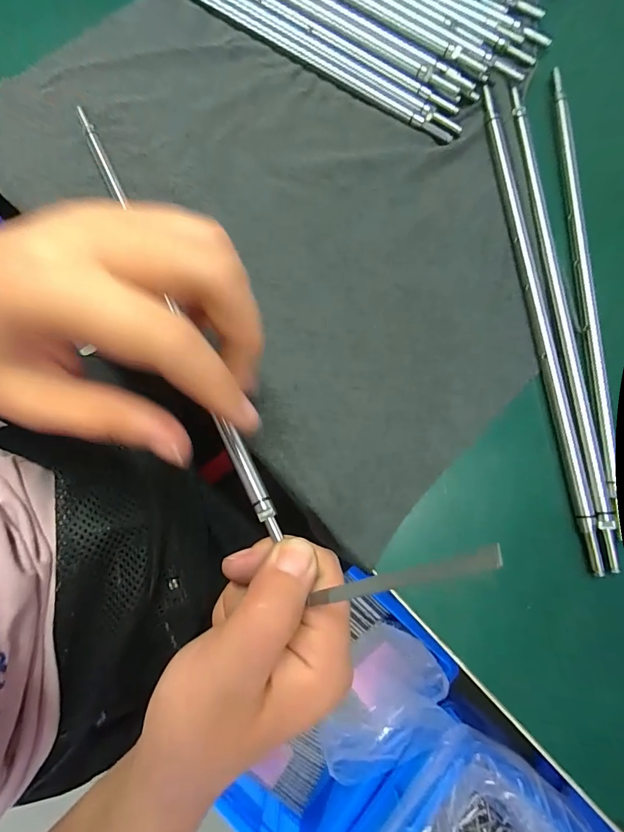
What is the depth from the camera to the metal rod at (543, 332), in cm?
21.2
